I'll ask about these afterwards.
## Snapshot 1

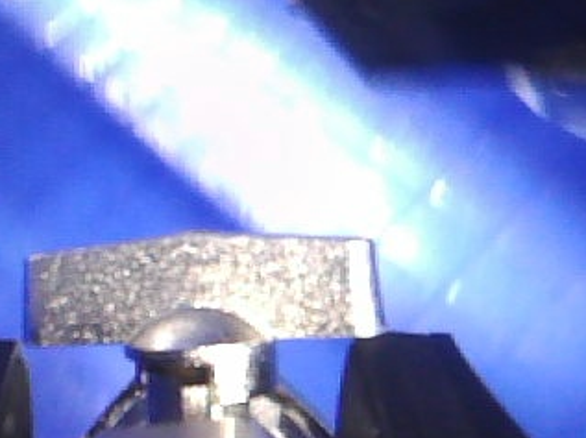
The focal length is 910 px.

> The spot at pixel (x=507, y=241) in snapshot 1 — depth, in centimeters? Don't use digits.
thirty-one centimetres
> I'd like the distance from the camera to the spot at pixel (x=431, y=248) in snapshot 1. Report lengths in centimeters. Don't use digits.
thirty centimetres
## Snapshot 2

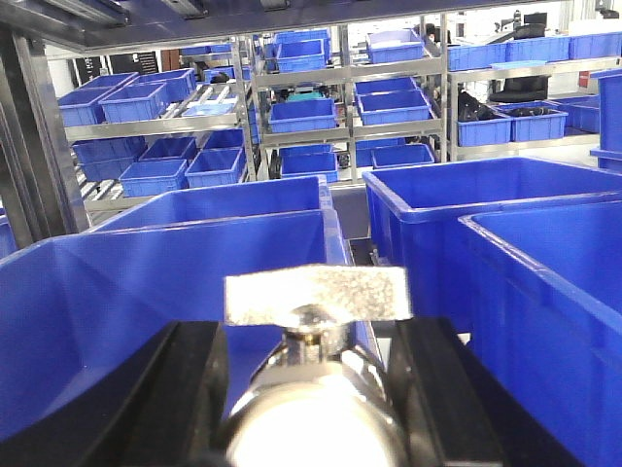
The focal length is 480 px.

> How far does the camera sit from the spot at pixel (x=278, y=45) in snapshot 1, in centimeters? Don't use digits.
thirty-three centimetres
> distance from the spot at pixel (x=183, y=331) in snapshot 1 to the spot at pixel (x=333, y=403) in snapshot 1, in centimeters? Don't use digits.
twenty centimetres
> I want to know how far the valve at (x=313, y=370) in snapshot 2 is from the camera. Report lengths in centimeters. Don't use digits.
ten centimetres
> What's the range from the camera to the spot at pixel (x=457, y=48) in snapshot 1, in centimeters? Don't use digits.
thirteen centimetres
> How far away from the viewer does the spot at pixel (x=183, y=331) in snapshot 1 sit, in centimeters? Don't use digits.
eleven centimetres
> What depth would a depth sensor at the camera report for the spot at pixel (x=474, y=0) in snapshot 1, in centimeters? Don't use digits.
twelve centimetres
